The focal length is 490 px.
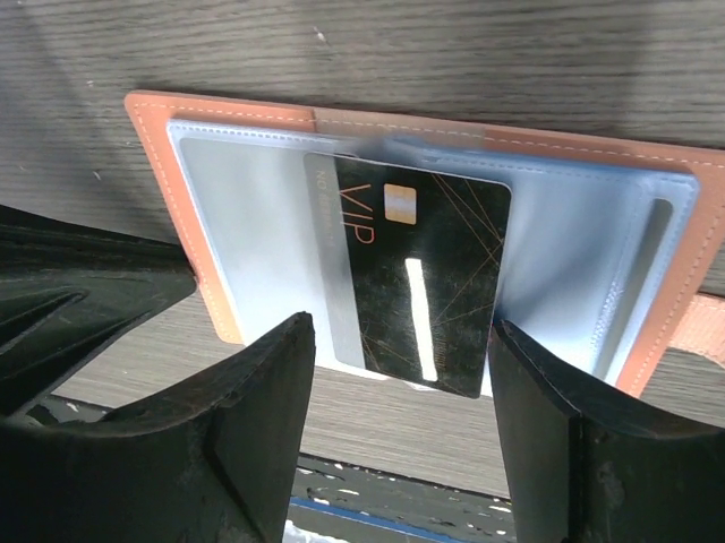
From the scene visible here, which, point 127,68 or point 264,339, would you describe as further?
point 127,68

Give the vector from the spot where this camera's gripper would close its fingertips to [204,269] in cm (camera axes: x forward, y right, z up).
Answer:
(3.4, -6.8, 1.8)

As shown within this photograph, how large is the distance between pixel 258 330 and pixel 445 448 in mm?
101

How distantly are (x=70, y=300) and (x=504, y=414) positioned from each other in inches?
5.28

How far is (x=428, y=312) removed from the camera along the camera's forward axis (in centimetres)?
15.1

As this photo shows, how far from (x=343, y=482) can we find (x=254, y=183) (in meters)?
0.20

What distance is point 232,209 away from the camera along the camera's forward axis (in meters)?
0.16

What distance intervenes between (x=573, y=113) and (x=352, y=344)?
0.344ft

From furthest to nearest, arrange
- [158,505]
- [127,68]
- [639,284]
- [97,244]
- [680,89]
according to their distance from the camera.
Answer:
[97,244] > [127,68] > [639,284] > [680,89] > [158,505]

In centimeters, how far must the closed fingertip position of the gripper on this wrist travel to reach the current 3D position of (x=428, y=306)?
1.1

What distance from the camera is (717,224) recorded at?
107 millimetres

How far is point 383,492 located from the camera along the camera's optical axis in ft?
0.90

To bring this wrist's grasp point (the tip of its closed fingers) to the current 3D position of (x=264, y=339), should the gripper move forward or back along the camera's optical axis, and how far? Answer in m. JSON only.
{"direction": "back", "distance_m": 0.026}

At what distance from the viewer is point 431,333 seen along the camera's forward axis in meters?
0.16

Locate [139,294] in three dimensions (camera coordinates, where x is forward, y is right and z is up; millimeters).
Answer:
(175, -75, -8)

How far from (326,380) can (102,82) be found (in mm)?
137

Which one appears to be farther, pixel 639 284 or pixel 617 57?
pixel 639 284

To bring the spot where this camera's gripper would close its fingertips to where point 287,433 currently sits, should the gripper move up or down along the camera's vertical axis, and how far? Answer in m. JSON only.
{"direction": "down", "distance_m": 0.021}

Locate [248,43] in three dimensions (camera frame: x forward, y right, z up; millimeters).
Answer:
(124, -28, 56)

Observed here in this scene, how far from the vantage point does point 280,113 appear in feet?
0.43

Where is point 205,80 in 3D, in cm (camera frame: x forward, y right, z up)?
(13.6, -4.2, 5.1)

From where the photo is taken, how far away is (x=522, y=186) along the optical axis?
115 millimetres

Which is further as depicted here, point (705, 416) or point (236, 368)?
point (705, 416)

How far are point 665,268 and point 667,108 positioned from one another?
0.04 meters

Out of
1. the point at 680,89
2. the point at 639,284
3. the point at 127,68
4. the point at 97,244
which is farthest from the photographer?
the point at 97,244

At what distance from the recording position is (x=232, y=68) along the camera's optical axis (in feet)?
0.43

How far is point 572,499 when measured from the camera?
0.07 metres
